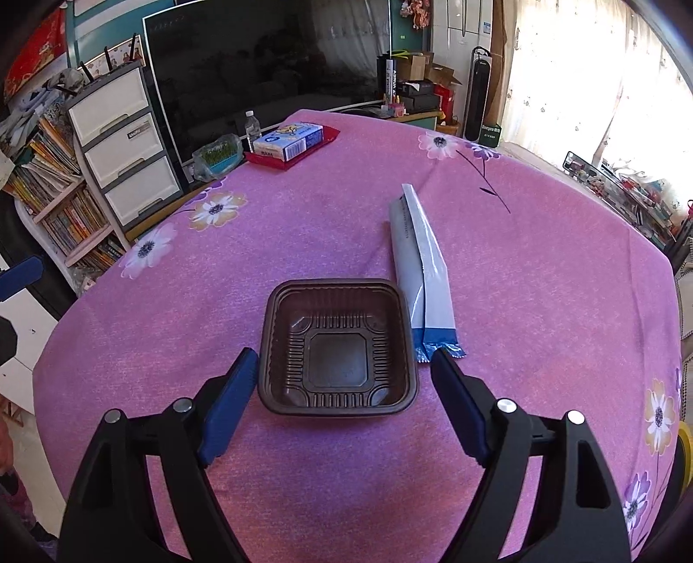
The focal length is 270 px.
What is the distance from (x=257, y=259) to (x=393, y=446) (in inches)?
6.20

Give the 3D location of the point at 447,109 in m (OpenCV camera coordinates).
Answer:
(0.817, -1.381, 1.668)

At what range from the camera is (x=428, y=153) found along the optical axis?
27.8 centimetres

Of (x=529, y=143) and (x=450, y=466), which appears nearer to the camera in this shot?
(x=450, y=466)

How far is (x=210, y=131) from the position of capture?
40.88 inches

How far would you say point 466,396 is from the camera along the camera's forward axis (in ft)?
0.256

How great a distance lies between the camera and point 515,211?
22.2 centimetres

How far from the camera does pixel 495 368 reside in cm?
13.4

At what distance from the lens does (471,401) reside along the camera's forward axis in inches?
2.95

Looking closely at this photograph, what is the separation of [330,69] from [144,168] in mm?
1187

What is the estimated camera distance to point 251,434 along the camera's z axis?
0.118 meters

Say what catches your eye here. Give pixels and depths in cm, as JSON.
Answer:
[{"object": "brown plastic tray", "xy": [339, 348], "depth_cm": 13.2}, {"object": "pink flowered desk", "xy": [542, 276], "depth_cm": 17.3}]

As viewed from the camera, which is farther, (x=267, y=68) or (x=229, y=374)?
(x=267, y=68)

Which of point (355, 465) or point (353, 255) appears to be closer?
point (355, 465)

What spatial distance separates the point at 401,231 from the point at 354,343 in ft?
0.281

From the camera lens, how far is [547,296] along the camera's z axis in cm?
16.2

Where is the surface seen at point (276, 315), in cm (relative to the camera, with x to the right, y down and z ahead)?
(-3.3, 1.6, 12.9)

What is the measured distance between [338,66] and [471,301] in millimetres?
1715
